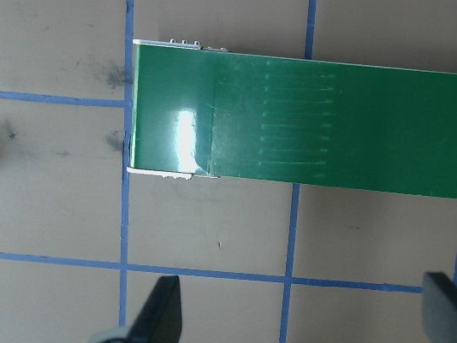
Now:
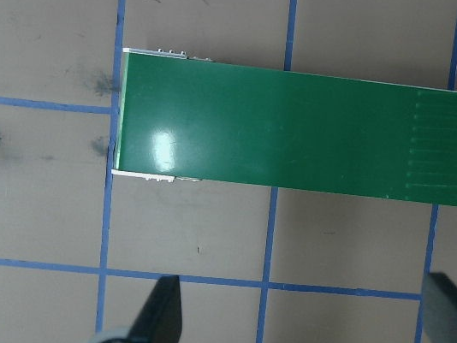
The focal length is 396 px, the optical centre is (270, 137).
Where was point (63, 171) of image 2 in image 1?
[79, 167]
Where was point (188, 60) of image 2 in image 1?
[202, 50]
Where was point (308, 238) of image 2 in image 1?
[332, 232]
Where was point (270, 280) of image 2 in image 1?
[293, 275]
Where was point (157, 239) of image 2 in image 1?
[176, 234]
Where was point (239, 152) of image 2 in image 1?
[258, 148]
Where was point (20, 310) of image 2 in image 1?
[45, 304]
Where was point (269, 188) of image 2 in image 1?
[290, 184]
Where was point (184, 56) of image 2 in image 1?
[197, 47]
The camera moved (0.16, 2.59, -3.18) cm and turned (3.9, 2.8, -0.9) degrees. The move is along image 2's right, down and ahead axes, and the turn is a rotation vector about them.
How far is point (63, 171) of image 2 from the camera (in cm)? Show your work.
In image 1: (79, 167)
Lens distortion: small
Without the rotation = (79, 167) rotated by (-3.9, -2.8, 0.9) degrees = (52, 192)
Shift in y = 192 − 171 = 21 px
Pixels from centre = 192 − 137 = 55 px
Depth = (focal length × move down − pixels from centre × move ahead) ÷ shift = (396 × 2.59 − 55 × (-3.18)) ÷ 21 = (1025.64 − (-174.9)) ÷ 21 = 1200.54 ÷ 21 = 57.2 cm
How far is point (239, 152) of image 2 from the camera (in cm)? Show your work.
In image 1: (258, 148)
Lens distortion: small
Without the rotation = (258, 148) rotated by (-3.9, -2.8, 0.9) degrees = (238, 175)
Shift in y = 175 − 152 = 23 px
Pixels from centre = 175 − 137 = 38 px
Depth = (focal length × move down − pixels from centre × move ahead) ÷ shift = (396 × 2.59 − 38 × (-3.18)) ÷ 23 = (1025.64 − (-120.84)) ÷ 23 = 1146.48 ÷ 23 = 49.8 cm
